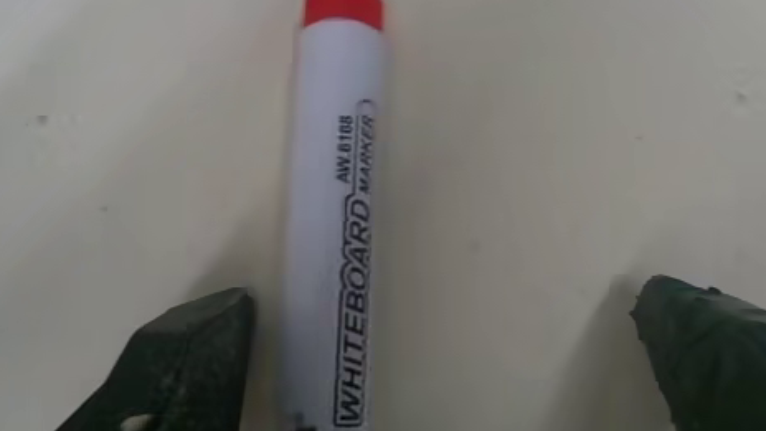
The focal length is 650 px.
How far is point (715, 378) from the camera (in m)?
0.079
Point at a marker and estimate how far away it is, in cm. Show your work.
Pixel: (326, 304)
Edge pixels: (281, 310), (368, 315)
Span in the image = √((368 - 281)² + (315 - 310)²) = 87 px
True span ≈ 1.3 cm
Distance from the camera = focal length × true span / span in the image = 650 × 1.3 / 87 = 9.7 cm
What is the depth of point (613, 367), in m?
0.106
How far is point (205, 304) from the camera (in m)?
0.092
